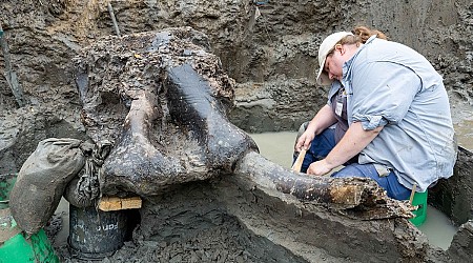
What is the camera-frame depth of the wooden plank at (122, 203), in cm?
231.6
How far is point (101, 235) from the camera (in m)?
2.549
